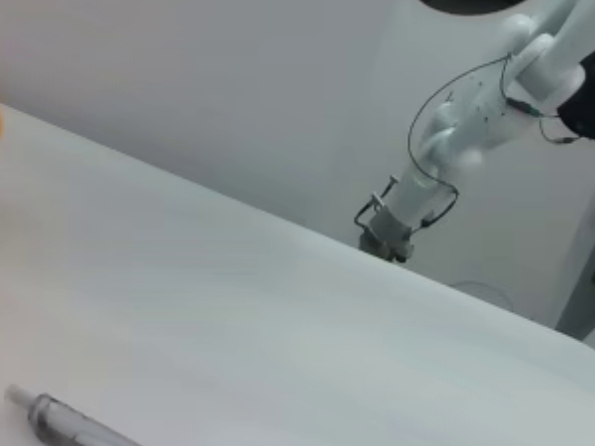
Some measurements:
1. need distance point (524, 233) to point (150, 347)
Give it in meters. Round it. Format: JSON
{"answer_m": 1.97}
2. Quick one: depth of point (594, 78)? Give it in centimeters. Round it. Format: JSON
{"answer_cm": 198}
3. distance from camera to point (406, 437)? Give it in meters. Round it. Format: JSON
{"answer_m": 0.53}
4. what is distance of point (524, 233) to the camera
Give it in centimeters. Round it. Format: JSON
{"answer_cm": 241}
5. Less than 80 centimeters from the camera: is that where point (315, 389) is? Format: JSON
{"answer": true}
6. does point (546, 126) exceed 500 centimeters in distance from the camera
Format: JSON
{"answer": false}
